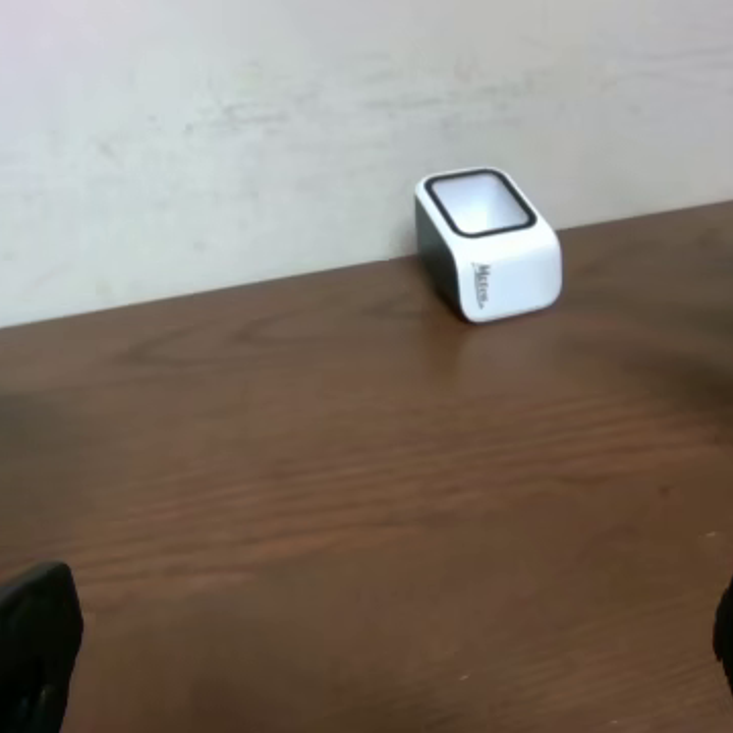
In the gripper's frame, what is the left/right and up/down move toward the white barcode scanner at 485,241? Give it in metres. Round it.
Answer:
0.07 metres right, then 0.06 metres down
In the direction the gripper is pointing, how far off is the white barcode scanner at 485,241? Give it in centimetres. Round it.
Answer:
42 centimetres
